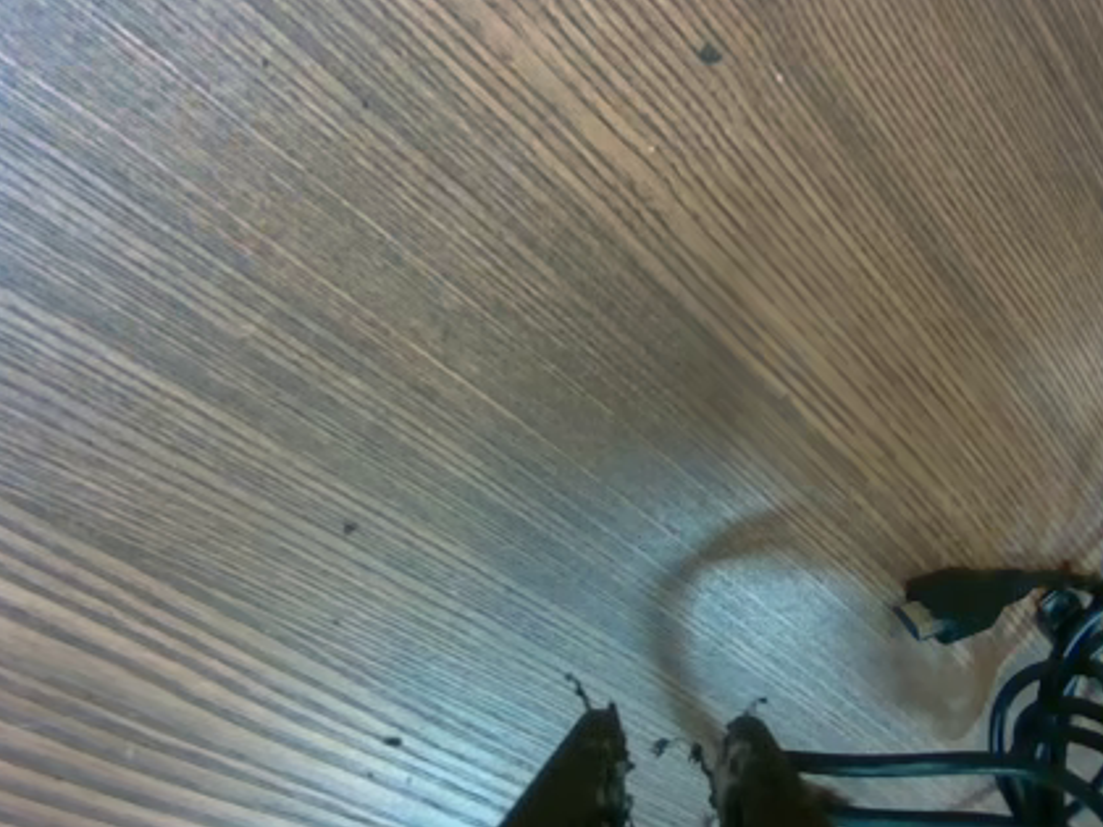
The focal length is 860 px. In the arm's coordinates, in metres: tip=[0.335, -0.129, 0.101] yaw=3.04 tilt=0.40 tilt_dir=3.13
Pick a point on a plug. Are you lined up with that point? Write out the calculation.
Plug: pixel (967, 605)
Going straight down, the gripper lands at: (480, 411)
Offset right in the image ≈ 0.154 m
Offset up in the image ≈ -0.091 m
Image right, in the arm's axes = (cos(yaw), sin(yaw)) = (cos(3.04), sin(3.04)) = (-0.995, 0.101)
Image up, in the arm's axes = (-sin(yaw), cos(yaw)) = (-0.101, -0.995)
Move = offset right × image right + offset up × image up = 0.154 × (-0.995, 0.101) + (-0.091) × (-0.101, -0.995) = (-0.144, 0.106) m
Target = tip + move = (0.335, -0.129) + (-0.144, 0.106) = (0.191, -0.023) m
Distance to move = √((-0.144)² + 0.106²) = 0.179 m
Lined up (within 0.02 m)? 0.179 ≥ 0.02, so no
